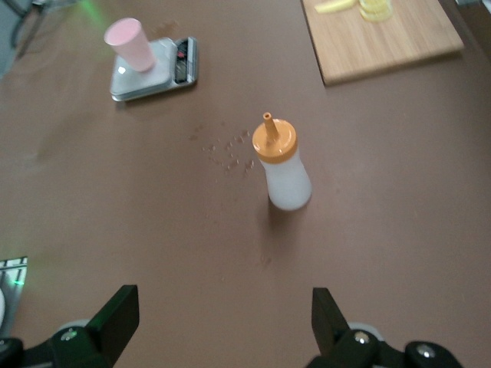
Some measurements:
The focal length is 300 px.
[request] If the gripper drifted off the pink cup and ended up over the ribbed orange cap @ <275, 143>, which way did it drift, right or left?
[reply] Right
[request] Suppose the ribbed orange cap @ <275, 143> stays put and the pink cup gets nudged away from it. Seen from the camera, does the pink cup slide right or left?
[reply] Left
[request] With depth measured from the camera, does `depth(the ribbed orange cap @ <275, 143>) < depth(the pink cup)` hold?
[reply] Yes
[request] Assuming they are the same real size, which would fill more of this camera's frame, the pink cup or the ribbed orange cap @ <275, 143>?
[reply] The ribbed orange cap
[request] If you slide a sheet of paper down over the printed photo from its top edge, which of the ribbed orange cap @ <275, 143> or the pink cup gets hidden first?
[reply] The pink cup
